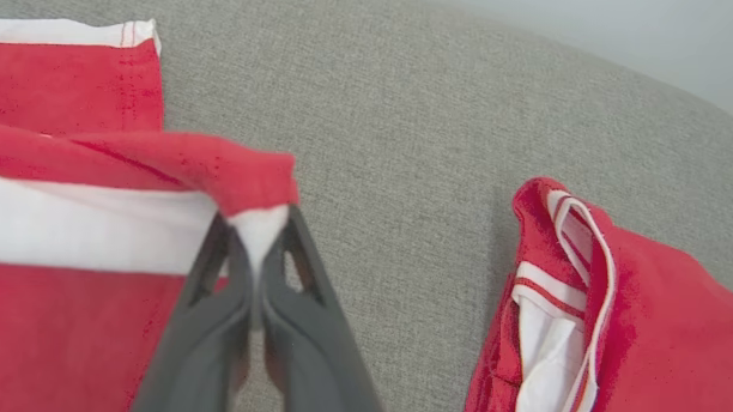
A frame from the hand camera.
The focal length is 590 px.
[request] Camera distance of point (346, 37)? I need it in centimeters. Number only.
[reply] 32.7
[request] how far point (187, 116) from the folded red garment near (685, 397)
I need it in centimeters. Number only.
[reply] 23.7
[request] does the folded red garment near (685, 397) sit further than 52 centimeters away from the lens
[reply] no
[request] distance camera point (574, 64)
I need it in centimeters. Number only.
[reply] 40.2
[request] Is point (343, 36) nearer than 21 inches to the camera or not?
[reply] yes
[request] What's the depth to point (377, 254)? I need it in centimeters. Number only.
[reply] 26.0
